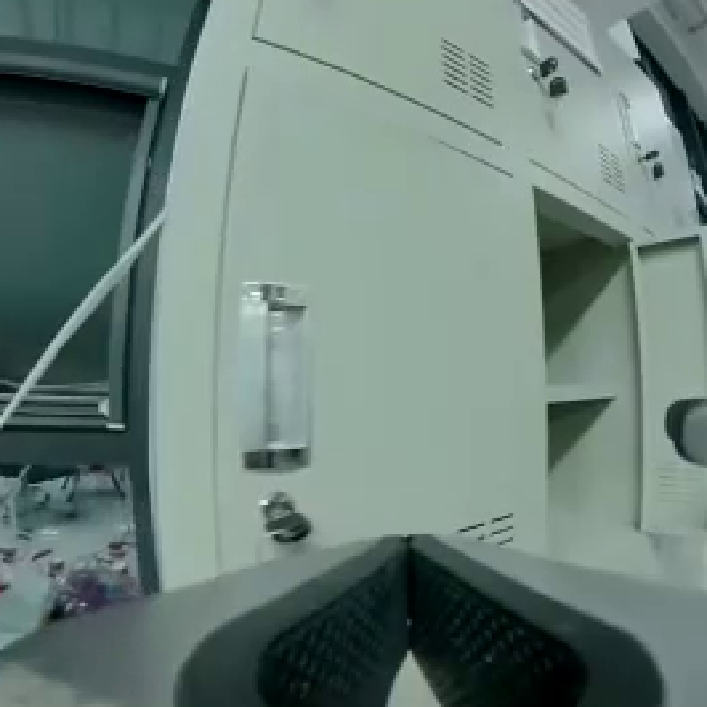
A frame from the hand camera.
Question: How wide is the handle at column 277, row 373 where the fingers would close on it? No need to be exact.
Answer: 42 mm

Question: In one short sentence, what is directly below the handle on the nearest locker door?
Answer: A lock with a key in it is directly below the handle.

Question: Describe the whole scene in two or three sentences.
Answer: A gripper with dark, textured fingers is in front of a bank of pale metal lockers with vents, handles and locks. One locker on the right stands open, showing an empty-looking interior with a shelf. On the left there is a dark-framed window or glass panel, with a pale diagonal rod or cord in front of it and a cluttered area visible lower down.

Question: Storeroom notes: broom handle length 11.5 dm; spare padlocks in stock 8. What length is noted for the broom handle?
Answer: 11.5 dm

Question: Tell me how long the handle at column 277, row 373 is, end to end. No need to be exact.
Answer: 100 mm

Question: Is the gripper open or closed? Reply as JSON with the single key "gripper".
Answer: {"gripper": "closed"}

